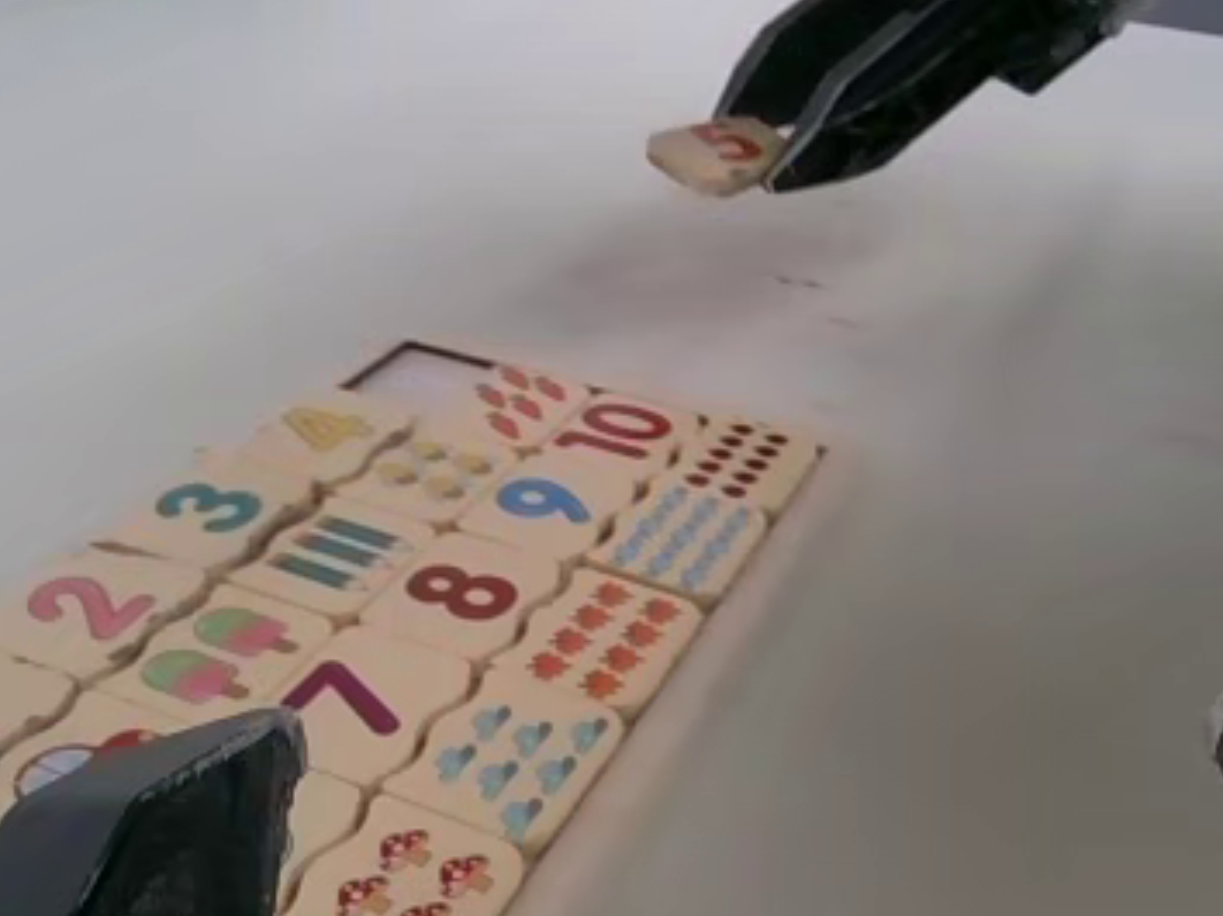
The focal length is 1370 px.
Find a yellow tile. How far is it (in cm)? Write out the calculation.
Position in the image: (609, 641)
Edge pixels: (536, 614), (672, 664)
Size in pixels = √((672 - 536)² + (664 - 614)²) = 145 px
Physical size ≈ 2.7 cm
Distance from the camera = focal length · physical size / size in pixels = 1370 · 2.7 / 145 = 25.5 cm
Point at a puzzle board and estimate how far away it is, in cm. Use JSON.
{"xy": [502, 572], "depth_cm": 26.3}
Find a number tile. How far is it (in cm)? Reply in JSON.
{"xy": [395, 910], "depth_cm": 19.4}
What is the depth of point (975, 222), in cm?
45.3
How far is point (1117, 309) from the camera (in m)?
0.402
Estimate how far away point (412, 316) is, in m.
0.364
